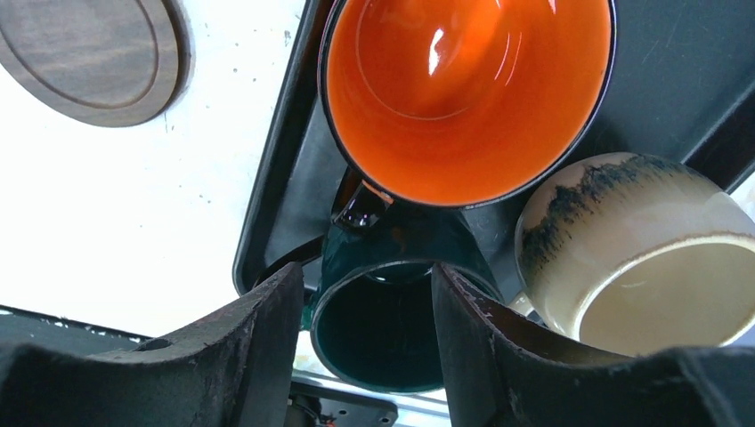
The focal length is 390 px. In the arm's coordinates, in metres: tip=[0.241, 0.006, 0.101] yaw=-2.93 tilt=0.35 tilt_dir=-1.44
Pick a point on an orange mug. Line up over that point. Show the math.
Orange mug: pixel (464, 89)
Going straight down, the gripper lands at: (367, 257)
Error right in the image ≈ 0.046 m
Error up in the image ≈ 0.054 m
Image right, in the arm's axes = (cos(yaw), sin(yaw)) = (cos(-2.93), sin(-2.93)) = (-0.978, -0.210)
Image up, in the arm's axes = (-sin(yaw), cos(yaw)) = (0.210, -0.978)
Move = error right × image right + error up × image up = 0.046 × (-0.978, -0.210) + 0.054 × (0.210, -0.978) = (-0.034, -0.062) m
Target = tip + move = (0.241, 0.006) + (-0.034, -0.062) = (0.207, -0.056) m
Length of the move = √((-0.034)² + (-0.062)²) = 0.071 m
Already lined up (within 0.02 m)? 0.071 ≥ 0.02, so no
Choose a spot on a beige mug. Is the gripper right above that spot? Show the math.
Beige mug: pixel (633, 258)
Going straight down, the gripper lands at: (367, 257)
Error right in the image ≈ 0.099 m
Error up in the image ≈ 0.008 m
Image right, in the arm's axes = (cos(yaw), sin(yaw)) = (cos(-2.93), sin(-2.93)) = (-0.978, -0.210)
Image up, in the arm's axes = (-sin(yaw), cos(yaw)) = (0.210, -0.978)
Move = error right × image right + error up × image up = 0.099 × (-0.978, -0.210) + 0.008 × (0.210, -0.978) = (-0.095, -0.029) m
Target = tip + move = (0.241, 0.006) + (-0.095, -0.029) = (0.146, -0.023) m
Length of the move = √((-0.095)² + (-0.029)²) = 0.099 m
Lined up (within 0.02 m)? 0.099 ≥ 0.02, so no
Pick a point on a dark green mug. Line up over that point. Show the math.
Dark green mug: pixel (377, 334)
Going straight down, the gripper lands at: (367, 257)
Error right in the image ≈ 0.005 m
Error up in the image ≈ -0.066 m
Image right, in the arm's axes = (cos(yaw), sin(yaw)) = (cos(-2.93), sin(-2.93)) = (-0.978, -0.210)
Image up, in the arm's axes = (-sin(yaw), cos(yaw)) = (0.210, -0.978)
Move = error right × image right + error up × image up = 0.005 × (-0.978, -0.210) + (-0.066) × (0.210, -0.978) = (-0.019, 0.063) m
Target = tip + move = (0.241, 0.006) + (-0.019, 0.063) = (0.222, 0.069) m
Length of the move = √((-0.019)² + 0.063²) = 0.066 m
Already lined up (within 0.02 m)? 0.066 ≥ 0.02, so no
